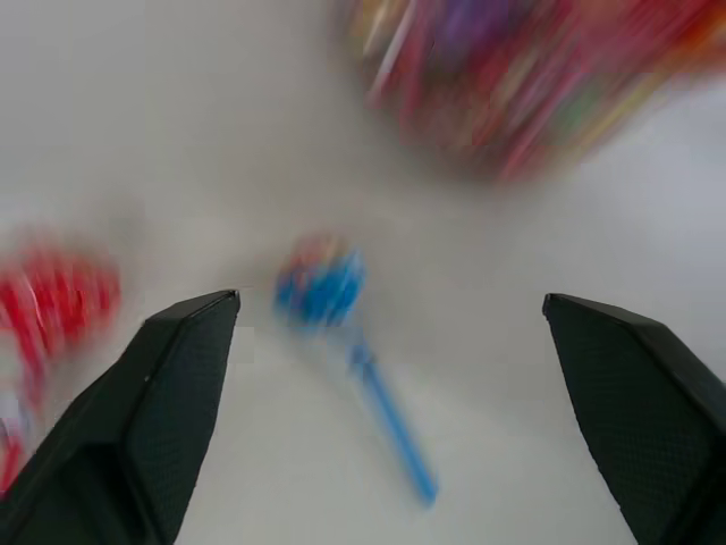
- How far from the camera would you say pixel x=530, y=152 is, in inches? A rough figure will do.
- ~6 inches.
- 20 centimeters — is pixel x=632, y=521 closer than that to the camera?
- Yes.
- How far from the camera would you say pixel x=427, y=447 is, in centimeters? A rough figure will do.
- ~13 centimeters.
